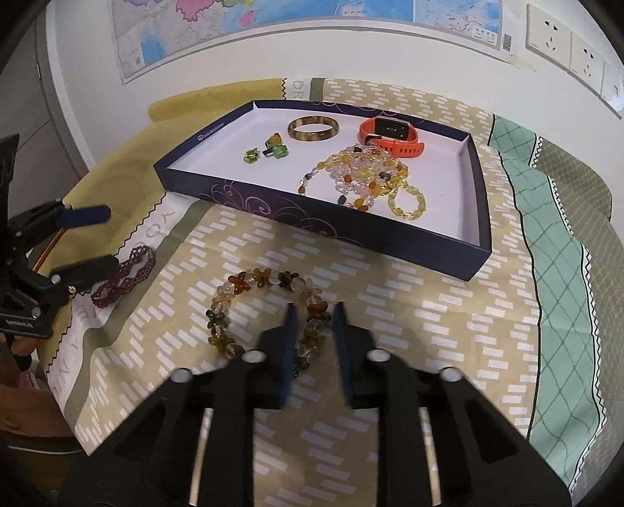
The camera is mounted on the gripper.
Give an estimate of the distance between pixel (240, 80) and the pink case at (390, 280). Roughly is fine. No pink case in view, so I can't say.
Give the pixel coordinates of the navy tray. (272, 206)
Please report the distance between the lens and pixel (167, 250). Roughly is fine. ~17 cm
